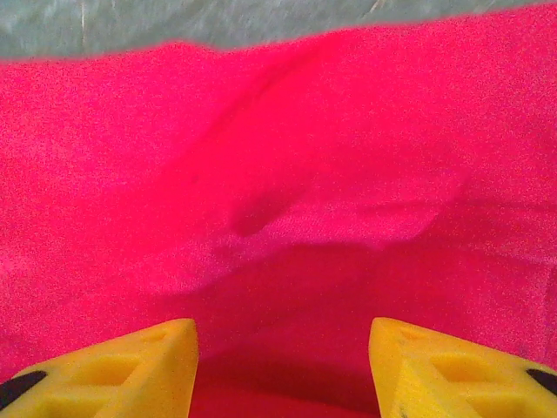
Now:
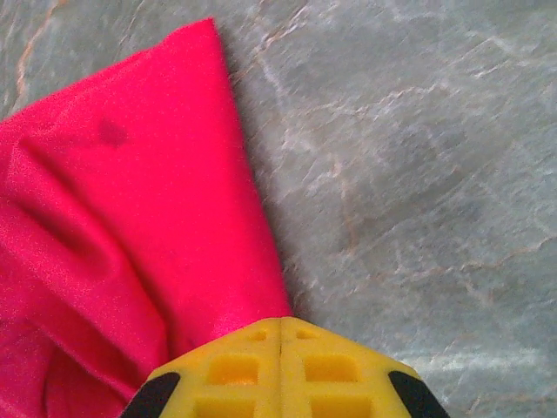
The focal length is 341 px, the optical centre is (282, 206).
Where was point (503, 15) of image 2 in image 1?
out of view
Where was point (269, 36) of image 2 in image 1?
out of view
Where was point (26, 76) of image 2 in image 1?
out of view
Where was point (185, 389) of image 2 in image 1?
on the gripper
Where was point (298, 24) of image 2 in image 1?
out of view
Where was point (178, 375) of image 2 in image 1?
on the gripper
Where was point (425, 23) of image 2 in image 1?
out of view
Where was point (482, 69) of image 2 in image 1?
out of view
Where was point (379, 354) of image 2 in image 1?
on the gripper
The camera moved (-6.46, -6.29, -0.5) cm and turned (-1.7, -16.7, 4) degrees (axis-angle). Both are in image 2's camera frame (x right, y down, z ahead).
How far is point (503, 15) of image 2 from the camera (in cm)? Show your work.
Match in image 1: out of view, so can't triangulate
Estimated depth ~ 11.2 cm
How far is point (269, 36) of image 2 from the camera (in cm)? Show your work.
Match in image 1: out of view, so can't triangulate
Estimated depth ~ 14.2 cm
